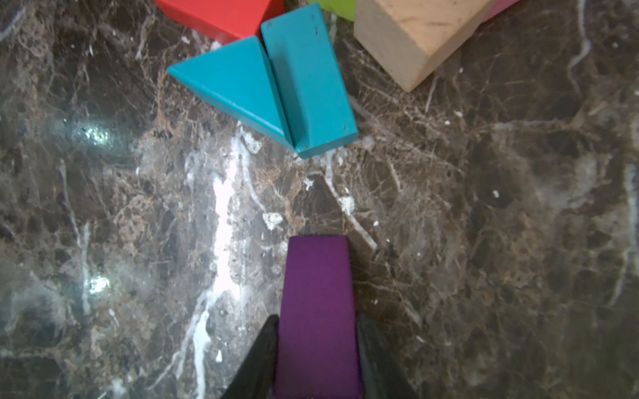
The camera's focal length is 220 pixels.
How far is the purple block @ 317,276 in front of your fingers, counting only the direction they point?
6 mm

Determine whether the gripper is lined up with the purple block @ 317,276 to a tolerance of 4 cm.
yes

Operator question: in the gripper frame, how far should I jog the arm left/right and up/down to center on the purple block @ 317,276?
1 mm to the left, then 20 mm up

